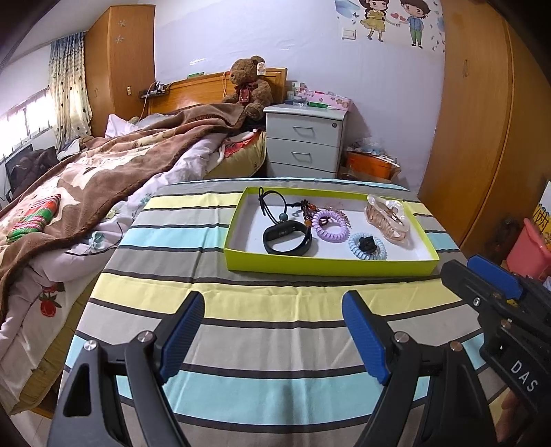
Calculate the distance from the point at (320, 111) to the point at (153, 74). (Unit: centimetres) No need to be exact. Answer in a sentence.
The estimated distance from the point at (153, 74) to the point at (320, 111) is 190 cm.
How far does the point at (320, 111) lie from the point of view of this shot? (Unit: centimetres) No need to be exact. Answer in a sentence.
Relative to the camera, the point at (320, 111) sits at a depth of 92 cm.
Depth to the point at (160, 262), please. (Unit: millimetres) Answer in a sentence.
The point at (160, 262) has a depth from the camera of 254 mm.
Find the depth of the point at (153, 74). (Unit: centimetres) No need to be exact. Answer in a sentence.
Measured from the camera, the point at (153, 74) is 145 cm away.
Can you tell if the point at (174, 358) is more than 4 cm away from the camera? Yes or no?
yes
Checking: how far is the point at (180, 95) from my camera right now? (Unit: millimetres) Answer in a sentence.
The estimated depth of the point at (180, 95) from the camera is 1457 mm.
